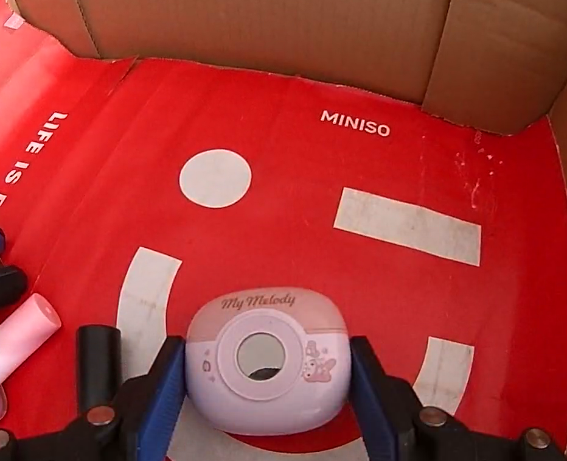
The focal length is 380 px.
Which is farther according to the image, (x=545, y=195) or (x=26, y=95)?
(x=26, y=95)

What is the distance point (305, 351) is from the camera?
0.321 ft

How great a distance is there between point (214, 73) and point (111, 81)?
0.214 ft

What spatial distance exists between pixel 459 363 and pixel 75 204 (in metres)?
0.176

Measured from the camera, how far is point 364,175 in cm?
16.4

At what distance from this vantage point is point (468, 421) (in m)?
0.109

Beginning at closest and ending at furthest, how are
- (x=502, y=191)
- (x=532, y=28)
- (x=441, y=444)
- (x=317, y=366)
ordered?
(x=441, y=444) → (x=317, y=366) → (x=532, y=28) → (x=502, y=191)

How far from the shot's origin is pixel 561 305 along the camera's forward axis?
0.108 meters

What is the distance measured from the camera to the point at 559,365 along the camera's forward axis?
0.097 m

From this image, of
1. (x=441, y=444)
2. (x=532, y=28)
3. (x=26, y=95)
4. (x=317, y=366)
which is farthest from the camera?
(x=26, y=95)

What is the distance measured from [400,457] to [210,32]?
0.207 meters

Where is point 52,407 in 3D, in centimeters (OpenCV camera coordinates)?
(-8.7, 6.6, 11.0)

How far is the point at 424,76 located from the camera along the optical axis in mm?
165

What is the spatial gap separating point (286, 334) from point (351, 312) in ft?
0.134

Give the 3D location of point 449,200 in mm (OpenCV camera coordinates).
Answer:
(75, -14, 157)

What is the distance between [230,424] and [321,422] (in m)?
0.026

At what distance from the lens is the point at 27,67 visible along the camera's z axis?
191mm

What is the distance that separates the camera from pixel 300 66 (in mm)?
187

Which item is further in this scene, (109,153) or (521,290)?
(109,153)

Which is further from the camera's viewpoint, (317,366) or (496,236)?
(496,236)

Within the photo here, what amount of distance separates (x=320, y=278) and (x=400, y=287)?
1.22 inches

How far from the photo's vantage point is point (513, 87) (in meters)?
0.147

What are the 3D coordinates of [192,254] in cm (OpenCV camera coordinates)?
(-3.6, 0.9, 14.3)
